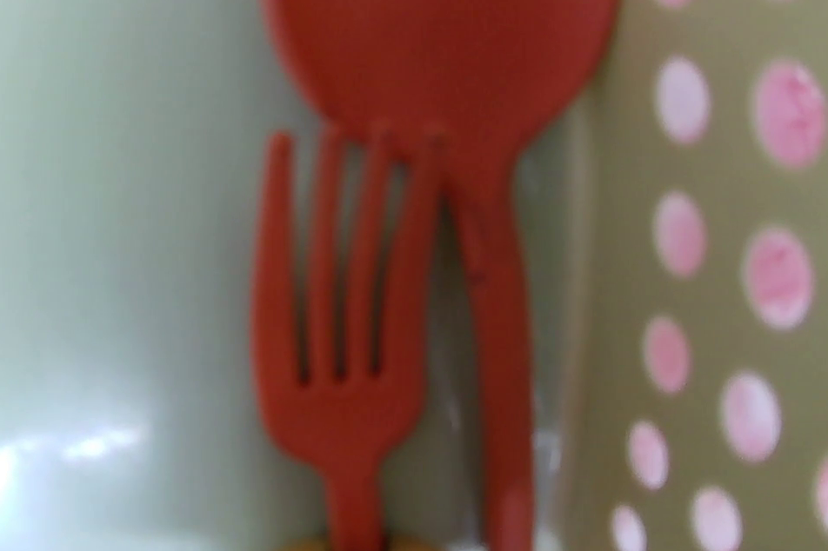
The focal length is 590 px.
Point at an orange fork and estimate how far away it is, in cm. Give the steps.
Position in the image: (335, 413)
Edge pixels: (253, 350), (424, 363)
Apparent size = √((424 − 253)² + (363 − 350)²) = 171 px
Real size ≈ 2.1 cm
Distance = focal length × real size ÷ apparent size = 590 × 2.1 ÷ 171 = 7.2 cm
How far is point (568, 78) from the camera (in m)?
0.062
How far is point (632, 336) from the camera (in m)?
0.064
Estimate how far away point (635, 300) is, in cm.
6.3
